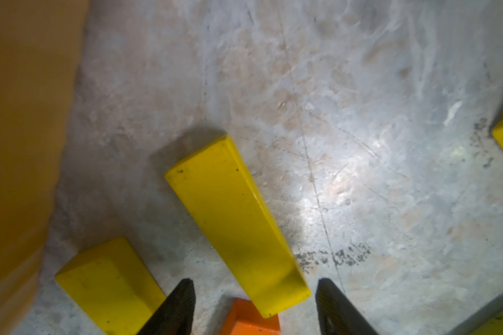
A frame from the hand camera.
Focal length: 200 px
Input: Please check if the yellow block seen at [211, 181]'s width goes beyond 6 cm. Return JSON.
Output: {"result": false}
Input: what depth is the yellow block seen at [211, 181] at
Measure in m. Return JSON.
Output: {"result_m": 0.081}
